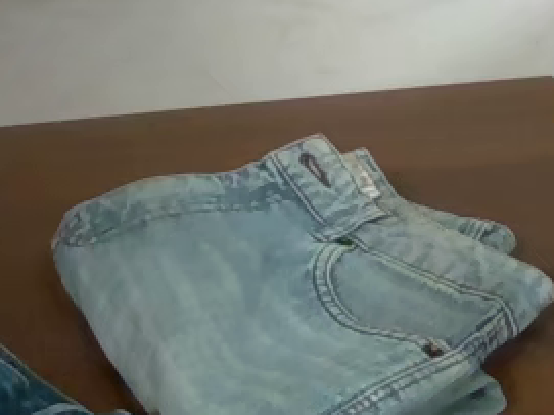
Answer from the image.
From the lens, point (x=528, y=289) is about 32.2 cm away.
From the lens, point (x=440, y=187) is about 45.9 cm away.
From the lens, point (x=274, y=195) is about 40.8 cm away.
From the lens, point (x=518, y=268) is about 33.3 cm away.
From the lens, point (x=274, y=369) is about 28.4 cm away.
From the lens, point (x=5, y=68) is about 64.6 cm away.
